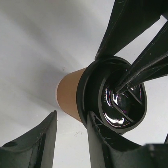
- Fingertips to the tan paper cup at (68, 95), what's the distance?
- About 0.044 meters
